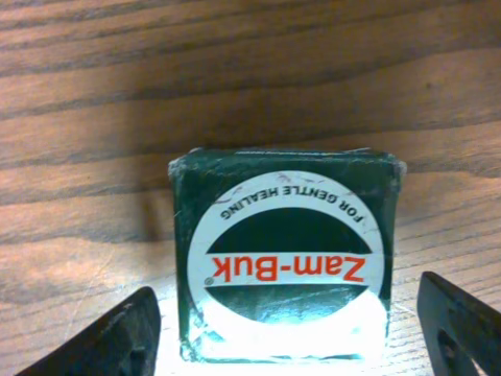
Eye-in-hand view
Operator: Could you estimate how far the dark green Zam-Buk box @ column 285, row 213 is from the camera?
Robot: About 0.092 m from the camera.
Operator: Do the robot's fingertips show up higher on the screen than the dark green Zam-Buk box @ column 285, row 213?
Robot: Nope.
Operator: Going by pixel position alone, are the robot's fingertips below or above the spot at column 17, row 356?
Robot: The robot's fingertips appear above the spot at column 17, row 356 in the photo.
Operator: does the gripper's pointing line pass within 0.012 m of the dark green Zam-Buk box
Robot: Nope
